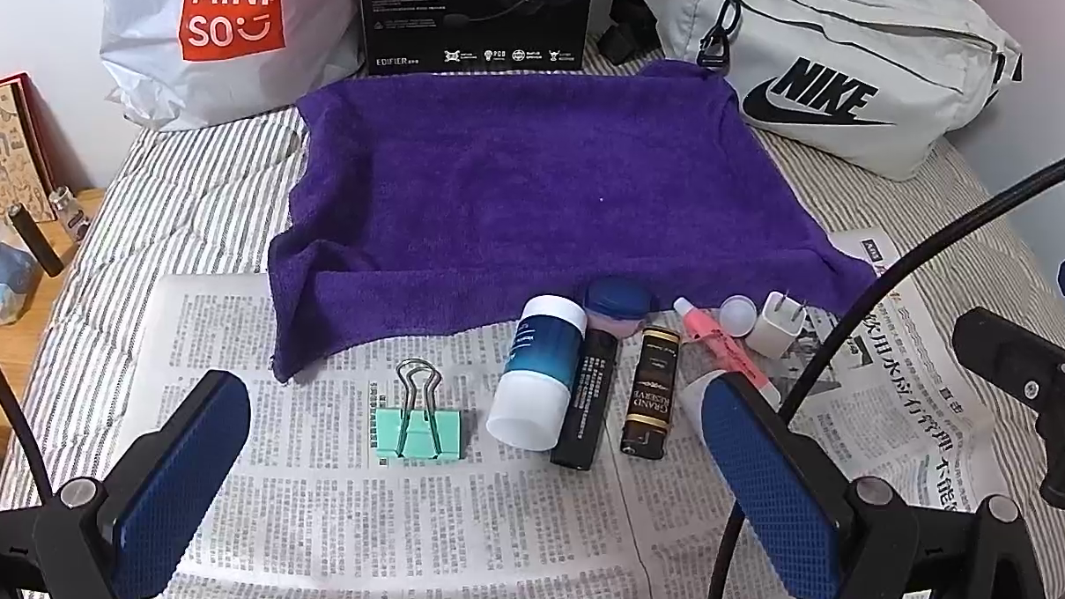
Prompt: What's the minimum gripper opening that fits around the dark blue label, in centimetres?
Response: About 3.4 centimeters.

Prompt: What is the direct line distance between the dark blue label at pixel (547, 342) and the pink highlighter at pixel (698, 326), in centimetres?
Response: About 10.0 centimeters.

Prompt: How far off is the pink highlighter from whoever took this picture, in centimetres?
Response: About 29.2 centimeters.

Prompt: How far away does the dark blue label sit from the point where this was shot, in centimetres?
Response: About 26.0 centimeters.

